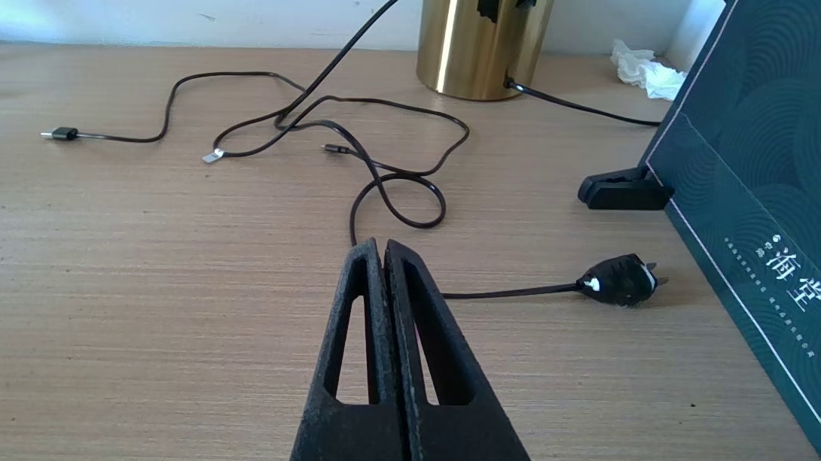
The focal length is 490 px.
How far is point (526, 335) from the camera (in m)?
0.298
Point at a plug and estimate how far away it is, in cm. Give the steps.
Location: (618, 283)
Edges: (585, 294), (651, 272)
Size in the image = √((651 − 585)² + (294 − 272)²) = 70 px
Physical size ≈ 4.4 cm
Depth = focal length × physical size / size in the image = 490 × 4.4 / 70 = 30.8 cm
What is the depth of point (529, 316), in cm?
30.9
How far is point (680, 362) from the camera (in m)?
0.288
